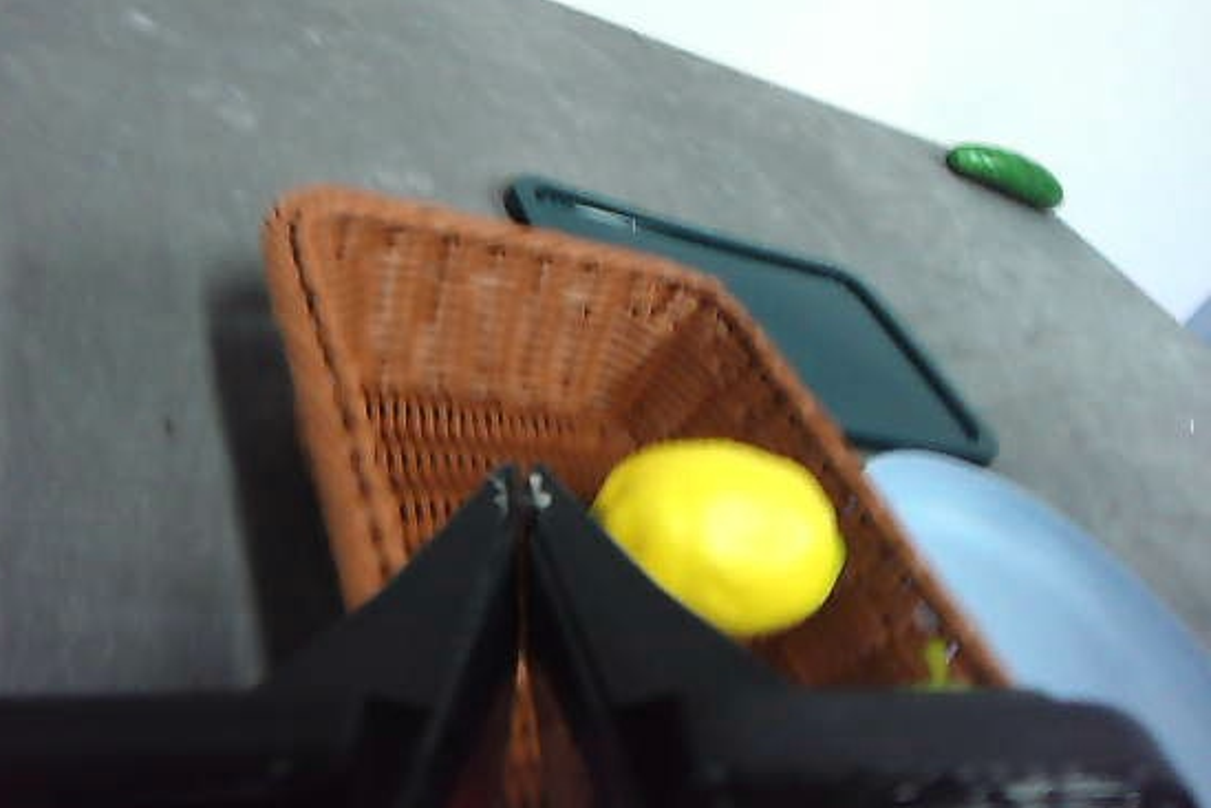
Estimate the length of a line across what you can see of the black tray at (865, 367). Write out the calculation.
Real span ≈ 24.6 cm
Opposite edges: (614, 200), (994, 453)
Apparent span = √((994 − 614)² + (453 − 200)²) = 457 px
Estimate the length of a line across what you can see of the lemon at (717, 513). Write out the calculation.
Real span ≈ 6.4 cm
Opposite edges: (651, 447), (815, 611)
Apparent span = √((815 − 651)² + (611 − 447)²) = 232 px
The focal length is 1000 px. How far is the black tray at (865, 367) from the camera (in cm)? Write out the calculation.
Depth = focal length × real span ÷ apparent span = 1000 × 24.6 ÷ 457 = 53.8 cm
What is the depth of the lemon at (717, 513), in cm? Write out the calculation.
Depth = focal length × real span ÷ apparent span = 1000 × 6.4 ÷ 232 = 27.6 cm
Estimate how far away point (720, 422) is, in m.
0.376
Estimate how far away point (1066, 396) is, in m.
0.682
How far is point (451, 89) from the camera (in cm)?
59.9
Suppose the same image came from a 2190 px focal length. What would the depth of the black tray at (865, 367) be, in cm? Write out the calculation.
Depth = focal length × real span ÷ apparent span = 2190 × 24.6 ÷ 457 = 117.9 cm
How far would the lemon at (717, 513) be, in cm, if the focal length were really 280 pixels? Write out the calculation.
Depth = focal length × real span ÷ apparent span = 280 × 6.4 ÷ 232 = 7.7 cm
